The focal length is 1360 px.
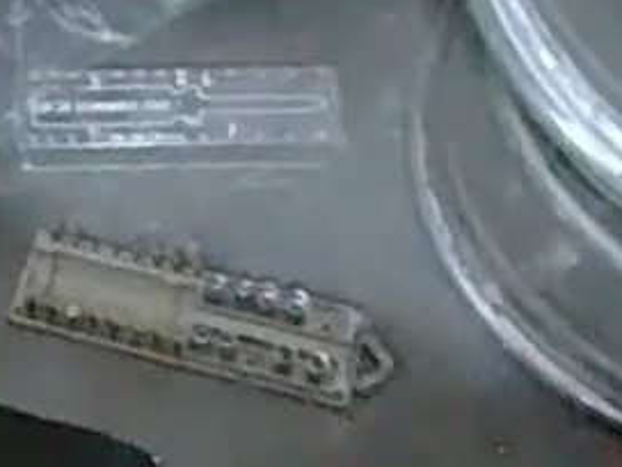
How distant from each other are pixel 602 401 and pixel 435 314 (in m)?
0.10

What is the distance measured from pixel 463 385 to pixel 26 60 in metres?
0.32

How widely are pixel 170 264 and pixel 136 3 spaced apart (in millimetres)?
175

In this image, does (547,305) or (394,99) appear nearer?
(547,305)

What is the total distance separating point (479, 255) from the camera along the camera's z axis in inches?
30.86

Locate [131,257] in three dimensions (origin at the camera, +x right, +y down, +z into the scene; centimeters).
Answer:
(-10.0, 1.3, 75.3)

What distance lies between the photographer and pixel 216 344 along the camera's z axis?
73.5cm

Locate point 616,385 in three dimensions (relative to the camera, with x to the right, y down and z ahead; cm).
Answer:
(15.9, 7.9, 73.0)

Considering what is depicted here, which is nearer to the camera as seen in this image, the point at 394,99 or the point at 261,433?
the point at 261,433

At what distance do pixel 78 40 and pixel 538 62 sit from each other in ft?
1.01

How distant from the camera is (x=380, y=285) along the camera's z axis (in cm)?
76.8

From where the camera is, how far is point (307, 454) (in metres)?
0.74

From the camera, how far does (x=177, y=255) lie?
768 millimetres

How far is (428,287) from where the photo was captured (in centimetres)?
76.5

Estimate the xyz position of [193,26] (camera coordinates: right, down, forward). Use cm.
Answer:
(-7.3, -12.8, 83.9)

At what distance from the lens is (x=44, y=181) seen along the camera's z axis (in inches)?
31.52

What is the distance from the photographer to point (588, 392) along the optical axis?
739 mm

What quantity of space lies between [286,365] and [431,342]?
0.266 ft

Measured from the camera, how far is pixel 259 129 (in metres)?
0.80

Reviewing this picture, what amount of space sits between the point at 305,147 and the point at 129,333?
158 millimetres
